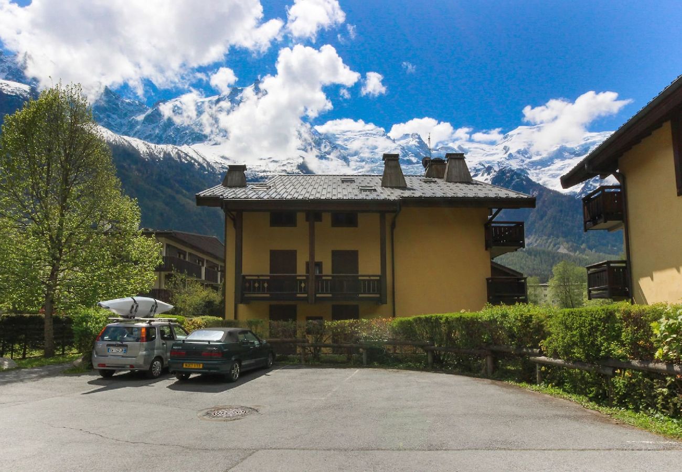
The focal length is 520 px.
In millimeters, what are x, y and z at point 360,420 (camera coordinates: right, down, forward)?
(320, 2997, 8414)

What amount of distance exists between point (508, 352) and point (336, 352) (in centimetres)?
750

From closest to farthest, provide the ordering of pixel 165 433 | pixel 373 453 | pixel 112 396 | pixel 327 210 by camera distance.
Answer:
pixel 373 453
pixel 165 433
pixel 112 396
pixel 327 210

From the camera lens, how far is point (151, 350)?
14.0m

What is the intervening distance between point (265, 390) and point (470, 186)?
1978 cm

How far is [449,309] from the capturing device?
85.3 ft

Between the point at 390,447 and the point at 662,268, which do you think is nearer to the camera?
the point at 390,447

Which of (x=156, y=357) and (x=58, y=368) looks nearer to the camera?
(x=156, y=357)

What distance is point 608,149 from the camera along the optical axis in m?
16.2

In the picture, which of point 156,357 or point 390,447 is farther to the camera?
point 156,357

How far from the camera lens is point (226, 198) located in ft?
78.5

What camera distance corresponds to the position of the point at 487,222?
87.1 ft

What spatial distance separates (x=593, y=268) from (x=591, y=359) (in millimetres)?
12495

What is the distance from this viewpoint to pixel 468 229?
87.0 ft

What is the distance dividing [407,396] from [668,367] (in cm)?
497

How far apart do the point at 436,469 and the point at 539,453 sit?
4.70ft

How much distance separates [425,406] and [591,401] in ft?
9.62

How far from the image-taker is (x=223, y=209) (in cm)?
2367

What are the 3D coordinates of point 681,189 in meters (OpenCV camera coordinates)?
(8.60, -1.19, 13.07)

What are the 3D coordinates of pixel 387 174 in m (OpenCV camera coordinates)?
(2.61, -3.43, 28.77)

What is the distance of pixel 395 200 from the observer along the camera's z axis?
23.9m

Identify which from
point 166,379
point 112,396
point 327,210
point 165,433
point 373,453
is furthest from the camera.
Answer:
point 327,210

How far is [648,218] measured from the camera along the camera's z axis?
1545cm
